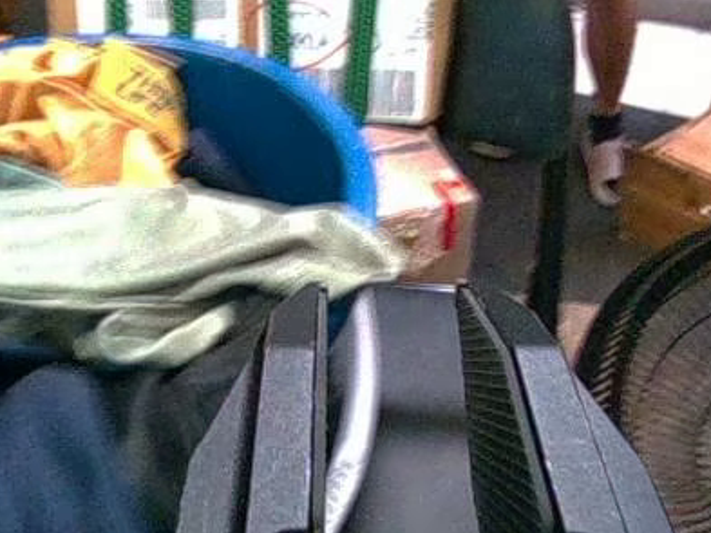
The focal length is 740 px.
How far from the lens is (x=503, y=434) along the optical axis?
8.4 centimetres

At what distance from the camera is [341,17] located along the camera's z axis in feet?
1.476

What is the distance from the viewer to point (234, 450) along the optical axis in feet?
0.251

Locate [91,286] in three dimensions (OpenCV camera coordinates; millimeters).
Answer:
(-96, 7, 262)

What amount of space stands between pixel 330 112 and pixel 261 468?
308 millimetres

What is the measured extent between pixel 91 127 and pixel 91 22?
124mm

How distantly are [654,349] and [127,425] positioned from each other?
0.358m

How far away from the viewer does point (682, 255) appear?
46.7cm

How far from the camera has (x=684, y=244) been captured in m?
0.470

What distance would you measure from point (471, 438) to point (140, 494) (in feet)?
0.447

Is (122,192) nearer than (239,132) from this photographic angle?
Yes

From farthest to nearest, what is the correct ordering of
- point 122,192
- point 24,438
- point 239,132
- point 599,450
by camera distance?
point 239,132 > point 122,192 > point 24,438 > point 599,450

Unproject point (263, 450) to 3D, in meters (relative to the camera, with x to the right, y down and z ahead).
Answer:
(-0.009, 0.018, 0.075)

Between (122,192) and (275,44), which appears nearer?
(122,192)

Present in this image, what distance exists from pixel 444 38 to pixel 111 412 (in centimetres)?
32.4

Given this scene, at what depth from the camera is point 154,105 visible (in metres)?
0.399

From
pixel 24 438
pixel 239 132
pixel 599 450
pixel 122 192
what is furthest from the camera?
pixel 239 132

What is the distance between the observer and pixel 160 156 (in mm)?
396

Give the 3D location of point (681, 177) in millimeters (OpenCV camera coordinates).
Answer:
(467, -129, 1069)

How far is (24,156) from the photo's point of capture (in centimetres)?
36.6

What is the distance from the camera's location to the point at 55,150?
1.210 ft

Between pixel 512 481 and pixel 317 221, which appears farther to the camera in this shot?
pixel 317 221
